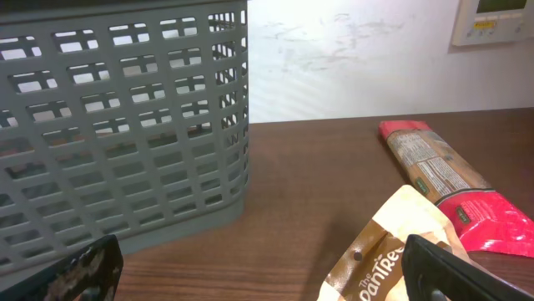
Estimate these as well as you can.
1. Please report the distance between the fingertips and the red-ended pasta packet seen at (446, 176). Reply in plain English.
0.338 m from the fingertips.
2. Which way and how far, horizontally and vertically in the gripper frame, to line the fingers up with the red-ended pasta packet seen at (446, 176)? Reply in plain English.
It's 0.230 m to the right and 0.102 m down in the gripper's frame.
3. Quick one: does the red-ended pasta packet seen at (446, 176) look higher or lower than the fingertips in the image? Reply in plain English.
In the image, the red-ended pasta packet seen at (446, 176) appears higher than the fingertips.
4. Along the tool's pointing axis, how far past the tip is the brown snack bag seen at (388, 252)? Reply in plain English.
Approx. 0.093 m.
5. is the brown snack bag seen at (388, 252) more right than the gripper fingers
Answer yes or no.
Yes.
